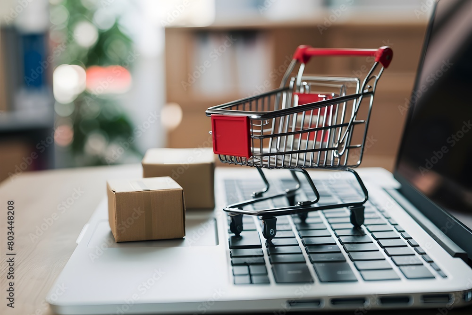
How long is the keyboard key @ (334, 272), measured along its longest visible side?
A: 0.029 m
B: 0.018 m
B
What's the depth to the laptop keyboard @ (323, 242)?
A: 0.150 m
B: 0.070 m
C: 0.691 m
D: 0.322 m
D
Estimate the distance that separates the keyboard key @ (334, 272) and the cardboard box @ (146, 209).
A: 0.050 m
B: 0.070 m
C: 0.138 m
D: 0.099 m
D
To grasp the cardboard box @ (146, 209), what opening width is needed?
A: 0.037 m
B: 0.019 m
A
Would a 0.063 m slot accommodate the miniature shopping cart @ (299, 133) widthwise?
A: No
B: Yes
A
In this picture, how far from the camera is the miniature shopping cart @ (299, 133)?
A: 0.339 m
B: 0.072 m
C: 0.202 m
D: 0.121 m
A
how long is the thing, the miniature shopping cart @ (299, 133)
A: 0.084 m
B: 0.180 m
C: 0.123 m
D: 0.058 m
C
